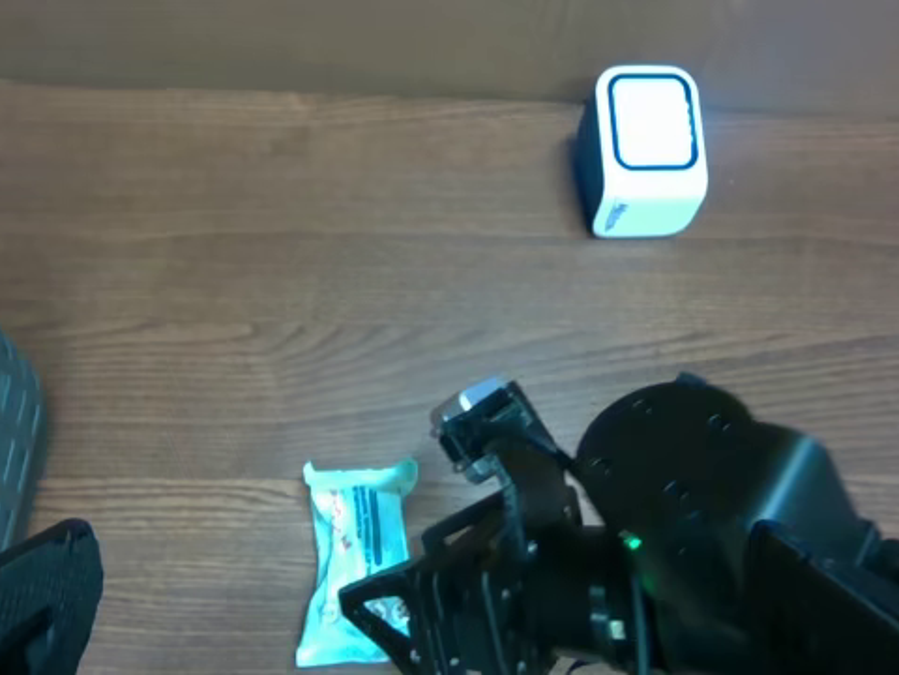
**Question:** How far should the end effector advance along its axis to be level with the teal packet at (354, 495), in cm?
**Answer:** 24.1

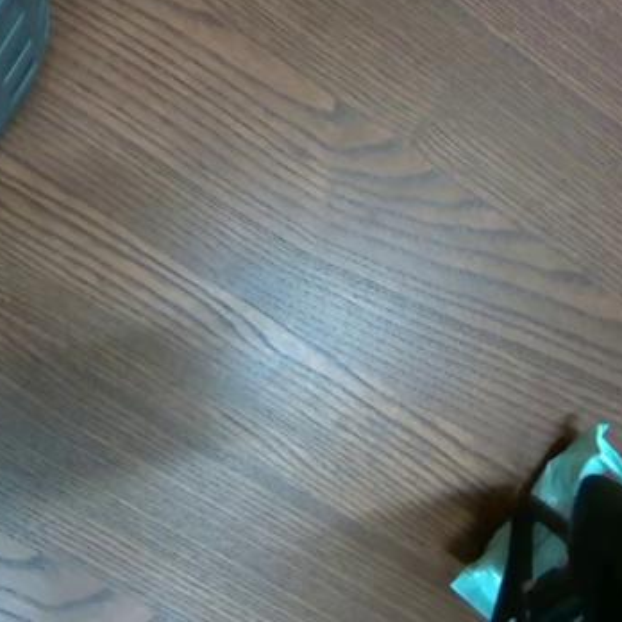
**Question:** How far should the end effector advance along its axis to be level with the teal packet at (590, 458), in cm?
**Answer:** 17.7

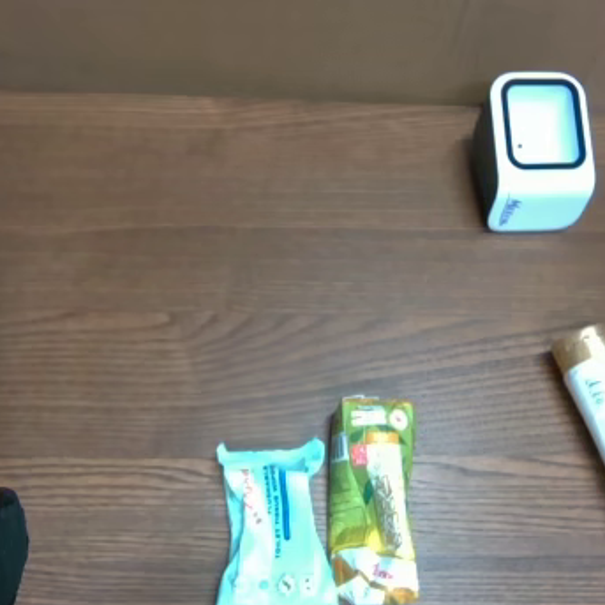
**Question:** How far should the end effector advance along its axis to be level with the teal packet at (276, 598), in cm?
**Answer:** 17.9

